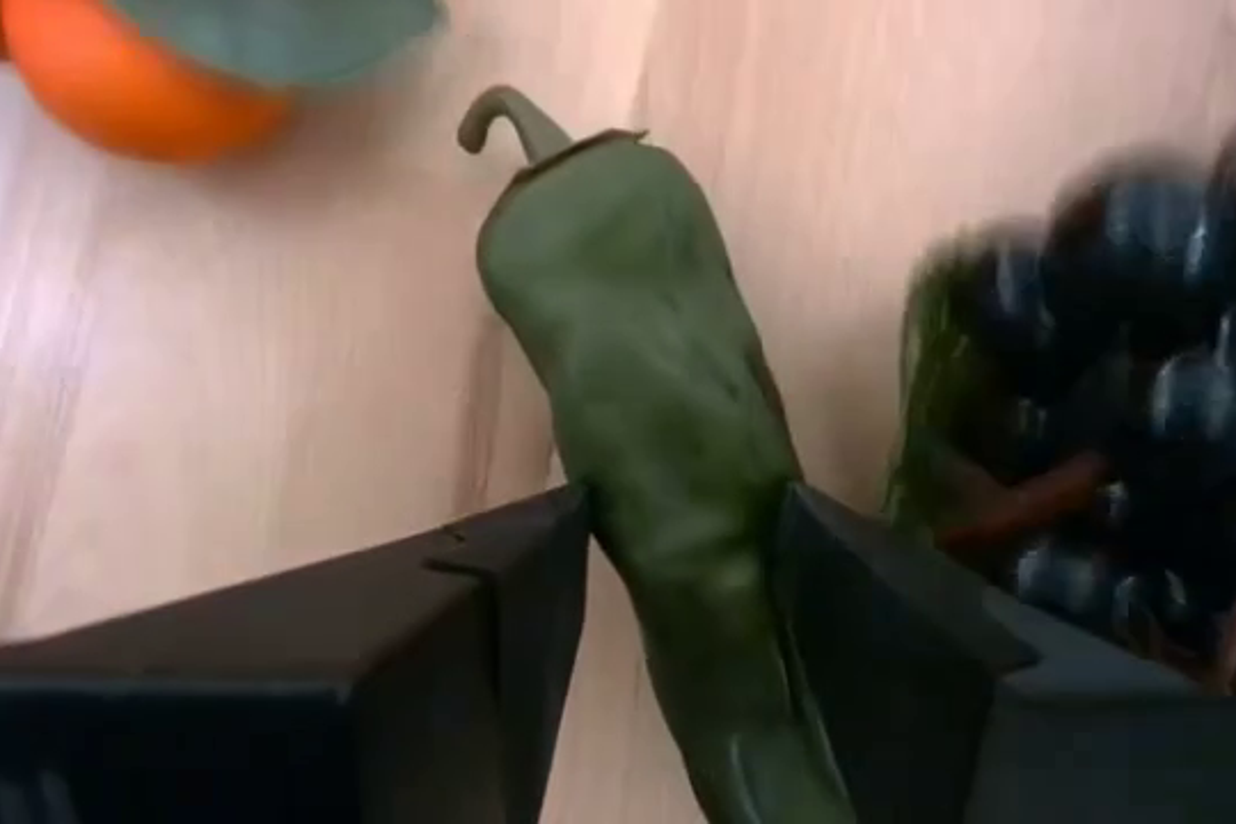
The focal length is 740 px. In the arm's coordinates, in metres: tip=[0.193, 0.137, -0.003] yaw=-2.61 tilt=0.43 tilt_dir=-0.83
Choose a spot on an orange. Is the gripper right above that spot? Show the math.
Orange: at (124, 81)
Going straight down, the gripper lands at: (687, 538)
Error right in the picture ~ -0.076 m
Error up in the picture ~ 0.062 m
Picture right, in the arm's axes = (cos(yaw), sin(yaw)) = (cos(-2.61), sin(-2.61)) = (-0.862, -0.507)
Picture up, in the arm's axes = (-sin(yaw), cos(yaw)) = (0.507, -0.862)
Move = error right * picture right + error up * picture up = -0.076 * (-0.862, -0.507) + 0.062 * (0.507, -0.862) = (0.097, -0.015) m
Goal = tip + move = (0.193, 0.137) + (0.097, -0.015) = (0.290, 0.122) m
Distance to move = sqrt(0.097**2 + (-0.015)**2) = 0.098 m
Lined up (within 0.02 m)? 0.098 >= 0.02, so no
